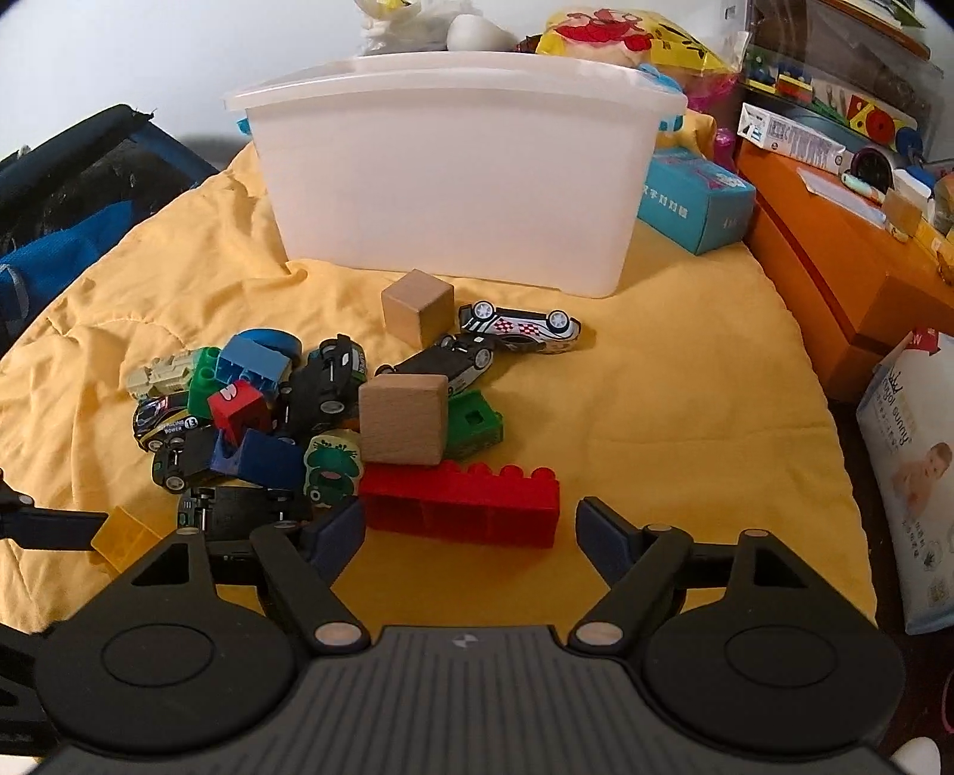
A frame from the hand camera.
Prompt: The teal box or the wooden cube near (402,410): which one is nearer the camera?
Response: The wooden cube.

Prompt: is the wooden cube near (402,410) thinner than 5 cm across
(Y/N)
Response: Y.

Prompt: How far apart are the wooden cube near (402,410) and the teal box near (693,200) in real space, point to point? Report lengths in cm.
Response: 30.9 cm.

